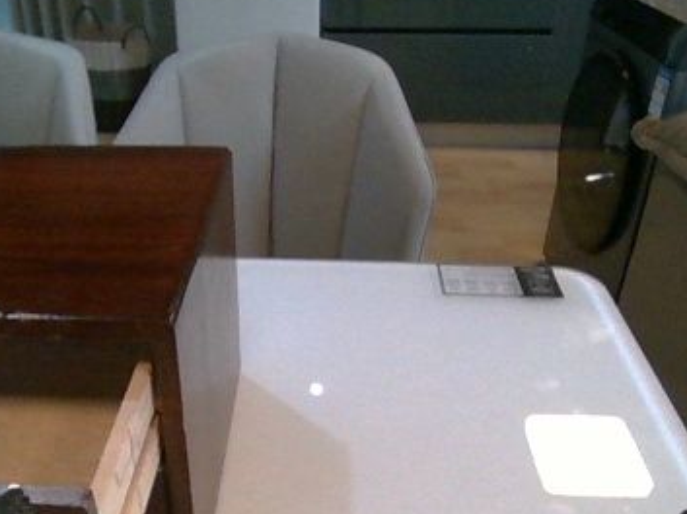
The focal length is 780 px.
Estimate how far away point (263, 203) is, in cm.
119.5
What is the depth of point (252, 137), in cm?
113.5
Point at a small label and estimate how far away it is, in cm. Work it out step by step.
Location: (458, 281)
Opposite edges: (440, 280), (555, 280)
Size in pixels = 555 - 440 = 115 px
True size ≈ 13.1 cm
Depth = focal length · true size / size in pixels = 780 · 13.1 / 115 = 88.9 cm
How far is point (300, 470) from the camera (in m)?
0.62
